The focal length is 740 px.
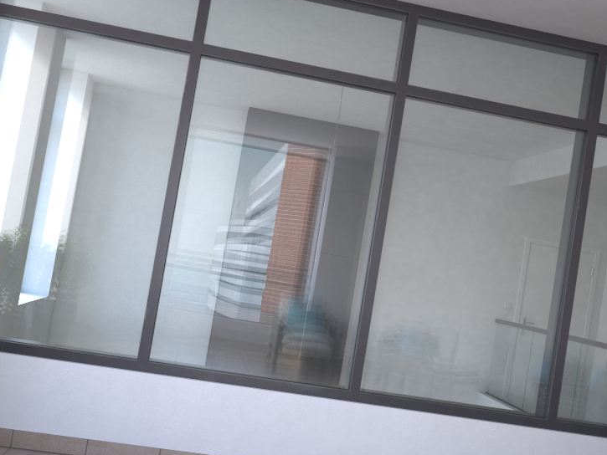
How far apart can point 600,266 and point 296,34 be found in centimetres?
234

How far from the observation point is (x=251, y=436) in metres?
4.20

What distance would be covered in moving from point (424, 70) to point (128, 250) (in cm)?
205

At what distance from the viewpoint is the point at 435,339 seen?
14.6 feet

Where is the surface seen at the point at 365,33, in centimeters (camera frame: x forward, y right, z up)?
(446, 37, 117)

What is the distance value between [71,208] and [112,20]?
1103 mm

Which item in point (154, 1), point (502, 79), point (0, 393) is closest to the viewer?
point (0, 393)

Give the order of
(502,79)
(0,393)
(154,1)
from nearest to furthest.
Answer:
(0,393), (154,1), (502,79)

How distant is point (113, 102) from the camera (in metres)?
4.24

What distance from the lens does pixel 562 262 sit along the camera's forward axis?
4.57m

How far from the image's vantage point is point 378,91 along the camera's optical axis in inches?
175

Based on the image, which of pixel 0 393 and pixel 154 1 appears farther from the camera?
pixel 154 1

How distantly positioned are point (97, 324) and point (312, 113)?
5.70ft

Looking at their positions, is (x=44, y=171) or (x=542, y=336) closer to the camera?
(x=44, y=171)

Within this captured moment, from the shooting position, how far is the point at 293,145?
4.37 m

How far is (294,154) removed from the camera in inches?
172

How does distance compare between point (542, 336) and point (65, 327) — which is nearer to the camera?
point (65, 327)

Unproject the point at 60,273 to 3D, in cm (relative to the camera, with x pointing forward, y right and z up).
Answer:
(416, -136, -26)

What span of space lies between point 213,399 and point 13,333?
45.8 inches

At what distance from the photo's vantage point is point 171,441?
4.14m

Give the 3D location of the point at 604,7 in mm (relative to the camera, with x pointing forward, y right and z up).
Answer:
(4103, 1654, 1209)

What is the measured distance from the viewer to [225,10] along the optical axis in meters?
4.35

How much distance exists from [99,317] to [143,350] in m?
0.31
